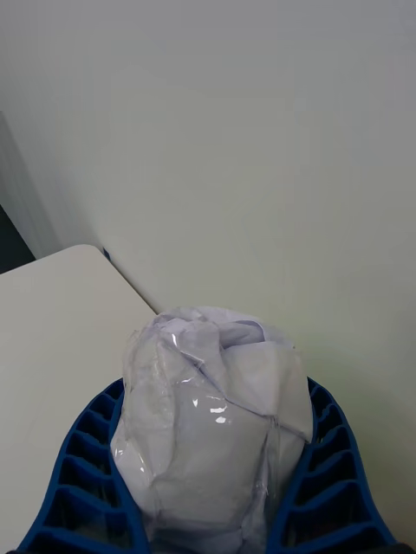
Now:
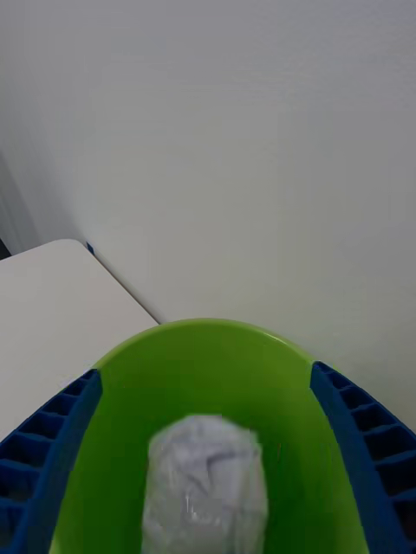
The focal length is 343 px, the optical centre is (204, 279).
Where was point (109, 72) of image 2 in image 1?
[126, 95]
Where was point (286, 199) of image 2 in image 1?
[292, 231]
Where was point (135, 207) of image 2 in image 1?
[150, 221]
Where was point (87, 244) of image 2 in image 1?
[103, 249]
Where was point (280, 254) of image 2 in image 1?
[286, 280]
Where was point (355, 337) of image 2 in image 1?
[357, 363]
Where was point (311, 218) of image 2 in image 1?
[316, 251]
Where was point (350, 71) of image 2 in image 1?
[352, 123]
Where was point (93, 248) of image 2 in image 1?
[109, 254]
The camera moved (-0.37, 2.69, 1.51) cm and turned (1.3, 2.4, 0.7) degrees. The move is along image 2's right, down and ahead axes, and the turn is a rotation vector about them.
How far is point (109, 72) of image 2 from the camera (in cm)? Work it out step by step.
Match in image 1: (126, 95)
Lens distortion: too large to triangulate
Estimated depth ≈ 35.5 cm
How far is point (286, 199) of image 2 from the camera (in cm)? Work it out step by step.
Match in image 1: (292, 231)
Lens distortion: small
With the camera's turn undone = (292, 231) rotated by (-1.3, -2.4, -0.7) degrees = (276, 238)
Parallax in y = 238 − 199 = 39 px
Pixels from centre = 238 − 279 = -41 px
Depth = (focal length × move down − pixels from centre × move ahead) / parallax = (343 × 2.69 − (-41) × 1.51) / 39 = (922.67 − (-61.91)) / 39 = 984.58 / 39 = 25.2 cm
